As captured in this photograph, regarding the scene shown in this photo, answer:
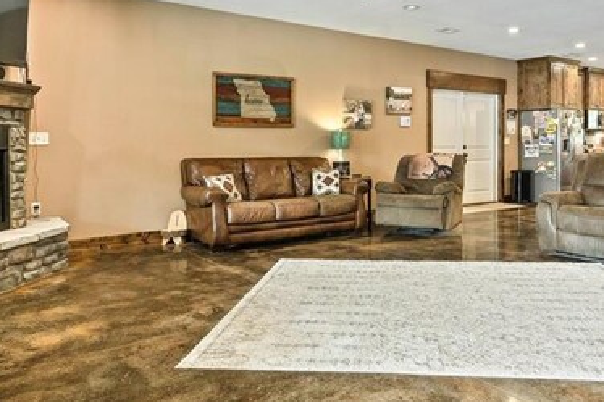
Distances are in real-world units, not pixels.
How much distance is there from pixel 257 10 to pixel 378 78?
222 centimetres

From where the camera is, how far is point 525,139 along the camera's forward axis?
29.1ft

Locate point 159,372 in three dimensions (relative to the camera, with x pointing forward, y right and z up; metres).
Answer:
(2.70, -0.69, -0.83)

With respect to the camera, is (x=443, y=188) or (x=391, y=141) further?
(x=391, y=141)

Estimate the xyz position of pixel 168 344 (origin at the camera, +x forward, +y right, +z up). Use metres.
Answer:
(3.04, -0.73, -0.79)

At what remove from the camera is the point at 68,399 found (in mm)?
2479

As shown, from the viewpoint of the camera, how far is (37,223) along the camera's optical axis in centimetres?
485

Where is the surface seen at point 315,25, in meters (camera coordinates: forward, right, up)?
(6.59, 0.19, 2.36)

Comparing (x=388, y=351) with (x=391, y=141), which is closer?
(x=388, y=351)

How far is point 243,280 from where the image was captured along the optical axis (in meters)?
4.34

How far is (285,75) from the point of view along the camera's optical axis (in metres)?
6.54

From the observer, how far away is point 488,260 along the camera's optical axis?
4.71 metres

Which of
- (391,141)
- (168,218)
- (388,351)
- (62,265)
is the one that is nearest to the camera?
(388,351)

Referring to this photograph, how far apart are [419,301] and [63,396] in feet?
7.13

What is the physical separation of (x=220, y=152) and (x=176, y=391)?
13.5 ft

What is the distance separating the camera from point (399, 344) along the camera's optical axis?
9.39 ft

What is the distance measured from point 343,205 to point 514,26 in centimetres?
330

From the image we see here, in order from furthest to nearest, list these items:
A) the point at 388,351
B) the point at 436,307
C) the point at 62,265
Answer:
the point at 62,265
the point at 436,307
the point at 388,351

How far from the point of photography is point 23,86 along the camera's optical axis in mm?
4574

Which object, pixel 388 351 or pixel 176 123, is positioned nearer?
pixel 388 351

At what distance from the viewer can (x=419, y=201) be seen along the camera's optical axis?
19.5 ft

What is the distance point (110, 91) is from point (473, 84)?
18.8 ft

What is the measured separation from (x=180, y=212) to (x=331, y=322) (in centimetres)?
315
